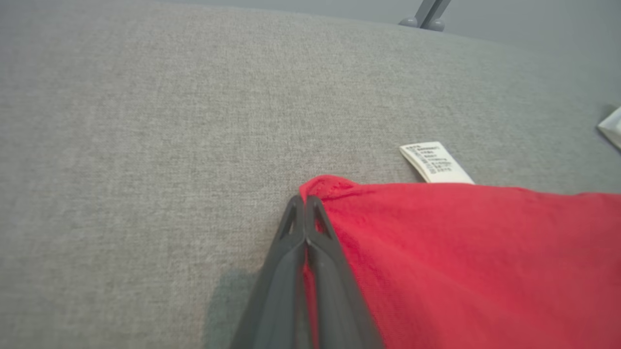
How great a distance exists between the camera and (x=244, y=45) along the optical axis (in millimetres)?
147

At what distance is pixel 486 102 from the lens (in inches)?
6.50

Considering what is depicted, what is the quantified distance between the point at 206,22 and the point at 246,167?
0.121m

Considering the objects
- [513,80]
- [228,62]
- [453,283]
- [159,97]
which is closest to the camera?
[453,283]

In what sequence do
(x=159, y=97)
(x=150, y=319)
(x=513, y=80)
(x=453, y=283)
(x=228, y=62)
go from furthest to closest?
(x=513, y=80)
(x=228, y=62)
(x=159, y=97)
(x=453, y=283)
(x=150, y=319)

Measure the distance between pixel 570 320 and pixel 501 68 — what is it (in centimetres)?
20.7

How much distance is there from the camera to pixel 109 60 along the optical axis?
12.3cm

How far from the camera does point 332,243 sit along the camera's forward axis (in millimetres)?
77

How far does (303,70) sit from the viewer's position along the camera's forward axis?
143 mm

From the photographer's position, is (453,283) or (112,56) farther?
(112,56)

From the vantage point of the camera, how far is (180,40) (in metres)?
0.140

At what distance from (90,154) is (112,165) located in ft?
0.038

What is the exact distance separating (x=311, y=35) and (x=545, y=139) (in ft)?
0.592

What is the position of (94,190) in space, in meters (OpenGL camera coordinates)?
(-0.085, -0.002, -0.089)

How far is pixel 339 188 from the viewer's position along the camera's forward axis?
10.9cm

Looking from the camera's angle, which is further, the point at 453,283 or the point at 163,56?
the point at 163,56

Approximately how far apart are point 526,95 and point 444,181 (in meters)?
0.148

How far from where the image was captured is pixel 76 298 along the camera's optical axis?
0.072 m

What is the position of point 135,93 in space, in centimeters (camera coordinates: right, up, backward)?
(-8.8, 4.6, -11.5)

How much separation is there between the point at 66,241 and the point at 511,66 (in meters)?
0.333

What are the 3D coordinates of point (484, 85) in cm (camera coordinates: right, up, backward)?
(13.5, 7.7, -17.8)

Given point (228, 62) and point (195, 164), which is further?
point (228, 62)

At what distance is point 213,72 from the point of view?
13.0 cm
